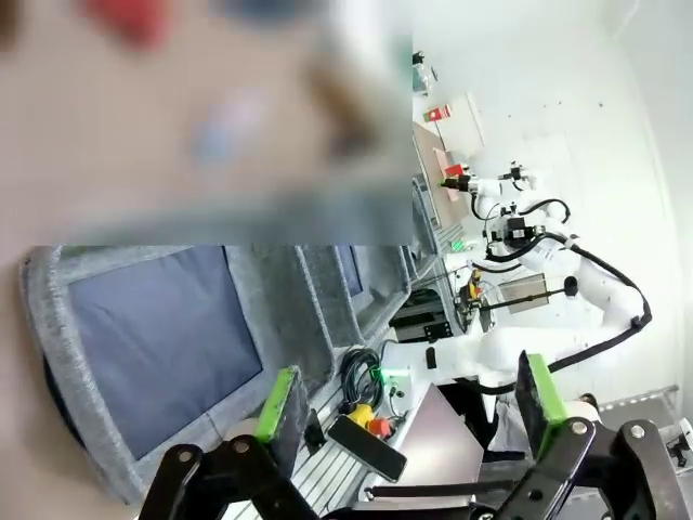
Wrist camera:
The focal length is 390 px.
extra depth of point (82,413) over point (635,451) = 13.2 centimetres
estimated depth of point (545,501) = 6.4 centimetres
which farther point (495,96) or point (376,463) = point (495,96)
